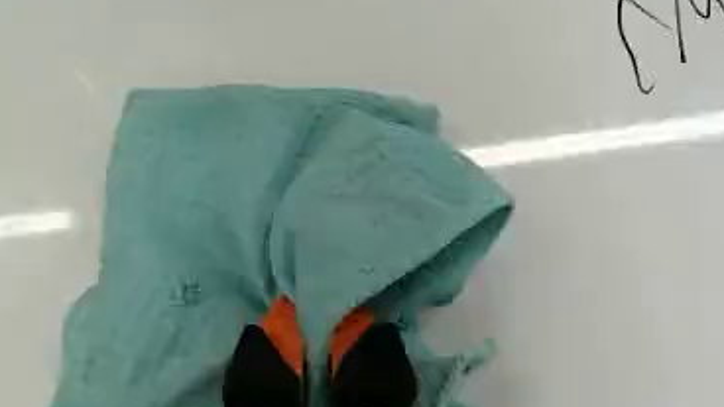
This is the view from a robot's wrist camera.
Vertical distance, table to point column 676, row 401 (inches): 0.0
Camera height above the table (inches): 8.6
